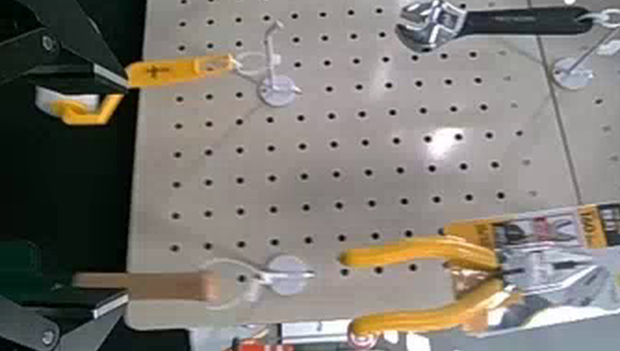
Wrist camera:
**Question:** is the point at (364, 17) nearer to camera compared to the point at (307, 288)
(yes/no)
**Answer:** No

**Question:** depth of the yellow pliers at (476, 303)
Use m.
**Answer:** 0.237

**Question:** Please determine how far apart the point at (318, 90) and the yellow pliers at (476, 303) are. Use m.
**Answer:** 0.239

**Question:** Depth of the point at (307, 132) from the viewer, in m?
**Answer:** 0.376

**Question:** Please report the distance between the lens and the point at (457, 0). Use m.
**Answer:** 0.422

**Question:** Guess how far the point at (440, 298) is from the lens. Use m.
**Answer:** 0.329

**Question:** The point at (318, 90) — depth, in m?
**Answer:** 0.390

